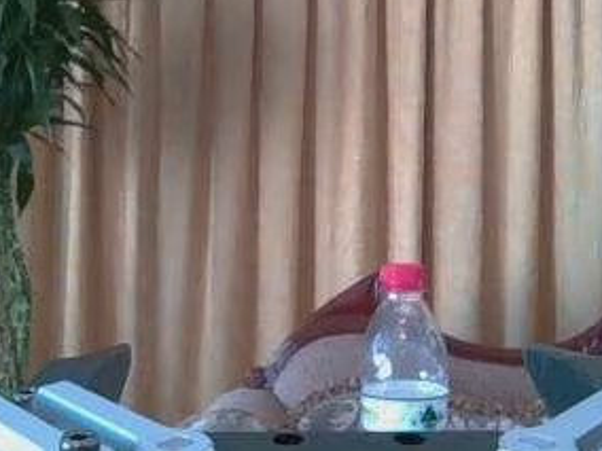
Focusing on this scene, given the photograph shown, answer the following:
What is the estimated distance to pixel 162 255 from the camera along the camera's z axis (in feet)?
8.709

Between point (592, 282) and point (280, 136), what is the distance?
1015mm

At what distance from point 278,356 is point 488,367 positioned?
1.599ft

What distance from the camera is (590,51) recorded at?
2.404 m

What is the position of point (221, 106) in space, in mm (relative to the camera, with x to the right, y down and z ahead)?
(-251, -376, 2607)

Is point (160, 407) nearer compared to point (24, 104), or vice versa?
point (24, 104)

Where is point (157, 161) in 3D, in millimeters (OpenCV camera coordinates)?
(-455, -205, 2641)

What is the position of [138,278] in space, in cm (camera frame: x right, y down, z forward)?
(-51.2, 16.4, 264.3)

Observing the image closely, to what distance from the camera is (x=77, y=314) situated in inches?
104.96

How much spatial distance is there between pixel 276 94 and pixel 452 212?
25.59 inches

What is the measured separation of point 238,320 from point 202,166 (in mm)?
499

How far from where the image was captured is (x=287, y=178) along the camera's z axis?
258.9 cm

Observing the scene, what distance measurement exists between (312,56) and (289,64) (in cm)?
7.7

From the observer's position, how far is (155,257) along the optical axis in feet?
8.717

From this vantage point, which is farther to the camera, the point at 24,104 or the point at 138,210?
the point at 138,210

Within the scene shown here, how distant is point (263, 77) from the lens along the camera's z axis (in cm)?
258.7

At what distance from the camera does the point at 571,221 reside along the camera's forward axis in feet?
7.983

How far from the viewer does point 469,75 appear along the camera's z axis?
2464mm

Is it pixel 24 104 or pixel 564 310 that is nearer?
pixel 24 104

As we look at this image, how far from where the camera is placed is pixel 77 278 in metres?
2.666

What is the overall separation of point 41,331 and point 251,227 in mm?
761
